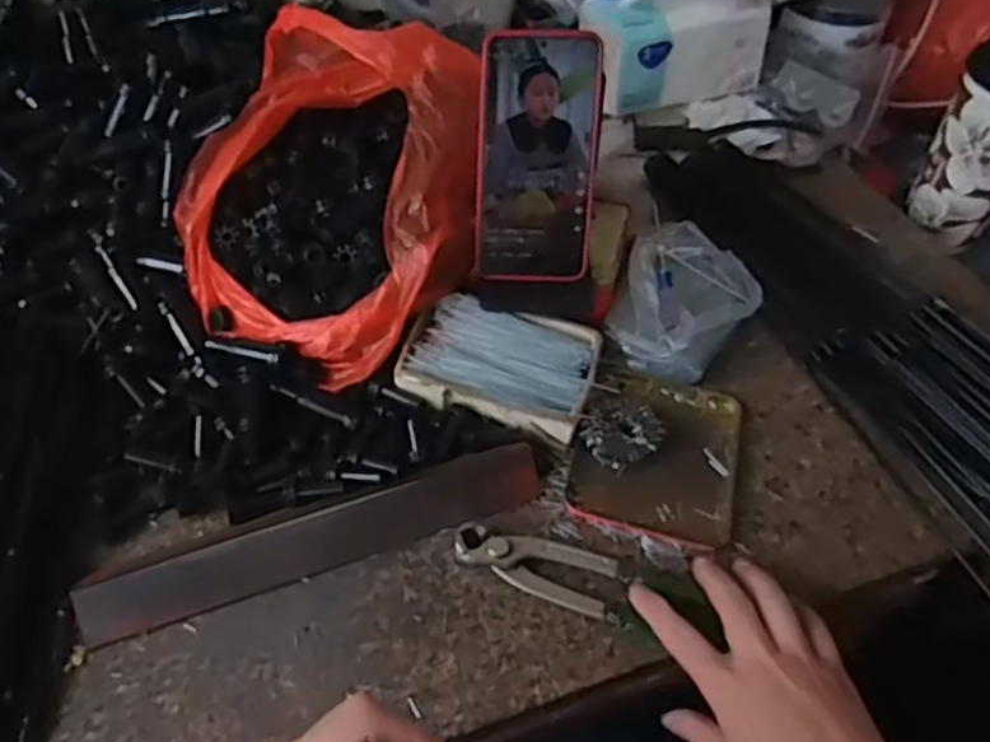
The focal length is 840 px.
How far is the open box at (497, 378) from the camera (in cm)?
57.4
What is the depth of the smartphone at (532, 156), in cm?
55.9
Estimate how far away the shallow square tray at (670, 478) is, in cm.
55.0
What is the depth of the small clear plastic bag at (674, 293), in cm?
60.3
